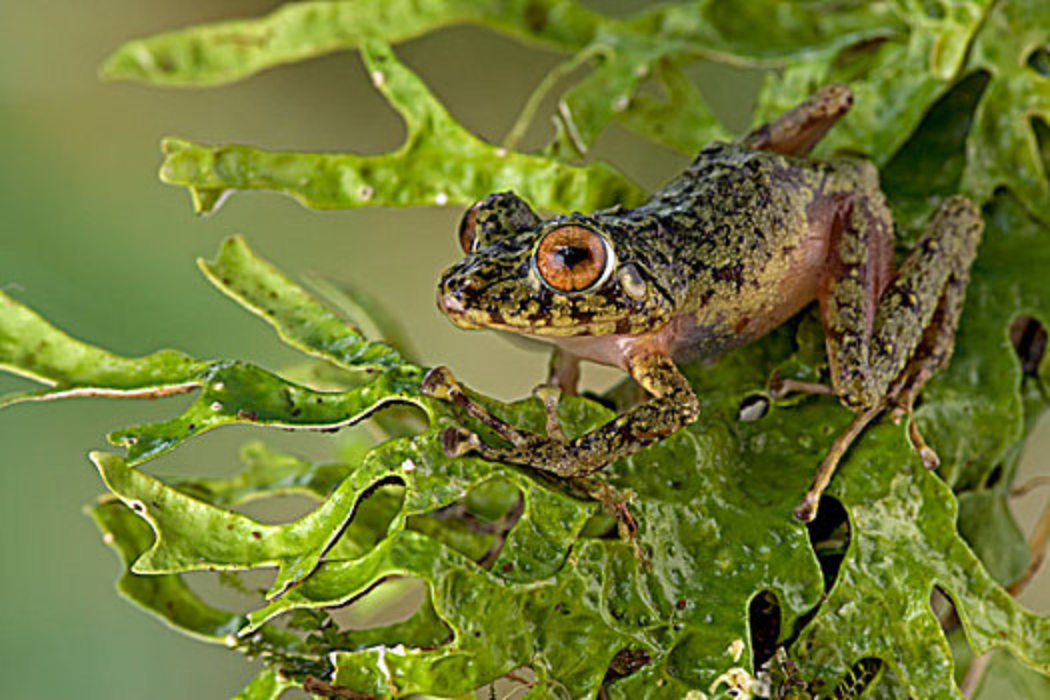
Please estimate the real-world length of the frog at (713, 293), taking its longest visible dimension. A rough figure will do.
3 centimetres
What's the distance from my viewpoint to the frog at (713, 293)? A rough figure will do.
8 centimetres
